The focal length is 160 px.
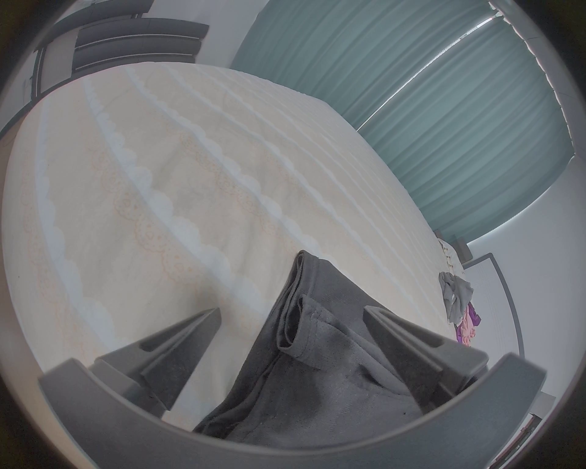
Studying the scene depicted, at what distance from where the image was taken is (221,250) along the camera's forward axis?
0.106m

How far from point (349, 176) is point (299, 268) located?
0.878 feet

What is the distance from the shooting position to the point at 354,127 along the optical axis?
3.883ft

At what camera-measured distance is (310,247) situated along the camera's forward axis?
0.524 ft

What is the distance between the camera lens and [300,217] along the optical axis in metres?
0.171

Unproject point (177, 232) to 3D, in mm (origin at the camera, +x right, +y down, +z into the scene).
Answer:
(-78, -2, 93)

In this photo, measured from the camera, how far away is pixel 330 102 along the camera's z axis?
3.726ft

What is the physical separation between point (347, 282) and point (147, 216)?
0.597 feet

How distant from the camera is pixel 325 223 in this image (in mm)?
192

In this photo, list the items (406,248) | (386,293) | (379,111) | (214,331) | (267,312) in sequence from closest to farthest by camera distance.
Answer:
1. (214,331)
2. (267,312)
3. (386,293)
4. (406,248)
5. (379,111)

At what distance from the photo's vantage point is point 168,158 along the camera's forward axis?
10.8 centimetres

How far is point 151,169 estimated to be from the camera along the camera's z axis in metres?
0.095

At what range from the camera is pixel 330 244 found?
0.589 feet

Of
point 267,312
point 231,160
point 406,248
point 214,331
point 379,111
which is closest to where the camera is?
point 214,331

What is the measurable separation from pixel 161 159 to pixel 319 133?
37.1 cm

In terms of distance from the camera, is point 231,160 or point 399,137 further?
point 399,137

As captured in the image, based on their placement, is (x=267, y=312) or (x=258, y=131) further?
(x=258, y=131)

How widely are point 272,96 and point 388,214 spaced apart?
1.430 ft

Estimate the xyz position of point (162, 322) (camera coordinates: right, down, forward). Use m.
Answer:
(-0.073, 0.049, 0.066)

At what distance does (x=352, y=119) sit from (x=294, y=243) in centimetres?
152.3

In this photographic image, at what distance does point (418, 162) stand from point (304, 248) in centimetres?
159.3

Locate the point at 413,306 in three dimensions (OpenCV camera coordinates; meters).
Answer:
(0.236, 0.139, 0.247)

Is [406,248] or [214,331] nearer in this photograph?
[214,331]
